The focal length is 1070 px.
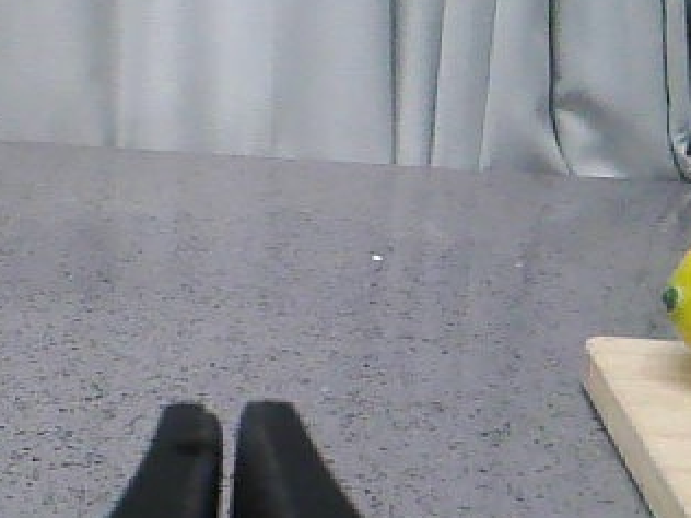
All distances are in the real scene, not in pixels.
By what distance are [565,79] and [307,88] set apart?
17.3 cm

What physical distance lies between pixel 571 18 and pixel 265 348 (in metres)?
0.387

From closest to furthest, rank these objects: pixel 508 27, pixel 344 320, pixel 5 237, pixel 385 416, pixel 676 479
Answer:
pixel 676 479, pixel 385 416, pixel 344 320, pixel 5 237, pixel 508 27

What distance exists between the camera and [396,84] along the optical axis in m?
0.745

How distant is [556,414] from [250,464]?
324 millimetres

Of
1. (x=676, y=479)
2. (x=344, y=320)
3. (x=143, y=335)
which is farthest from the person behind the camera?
(x=344, y=320)

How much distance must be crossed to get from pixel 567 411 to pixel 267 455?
1.071 feet

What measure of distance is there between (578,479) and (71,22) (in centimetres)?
49.5

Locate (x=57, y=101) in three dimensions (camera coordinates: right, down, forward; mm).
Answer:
(-201, -110, 734)

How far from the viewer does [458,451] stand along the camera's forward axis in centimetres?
37.7

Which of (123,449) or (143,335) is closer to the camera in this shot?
(123,449)

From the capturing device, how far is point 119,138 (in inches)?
29.71

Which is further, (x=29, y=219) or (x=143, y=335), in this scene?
(x=29, y=219)

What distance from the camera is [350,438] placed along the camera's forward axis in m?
0.379

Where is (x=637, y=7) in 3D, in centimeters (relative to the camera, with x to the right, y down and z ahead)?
(18.4, -16.1, 70.2)

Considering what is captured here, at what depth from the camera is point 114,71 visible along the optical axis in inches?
29.28

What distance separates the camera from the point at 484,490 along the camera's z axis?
0.354 meters

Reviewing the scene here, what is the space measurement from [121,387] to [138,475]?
31.2cm

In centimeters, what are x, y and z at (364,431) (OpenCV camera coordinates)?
(0.6, 6.0, 38.5)

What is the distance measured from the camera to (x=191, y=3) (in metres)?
0.730

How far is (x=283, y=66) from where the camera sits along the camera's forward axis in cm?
73.0

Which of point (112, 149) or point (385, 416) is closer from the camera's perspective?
point (385, 416)

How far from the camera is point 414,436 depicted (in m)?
0.385
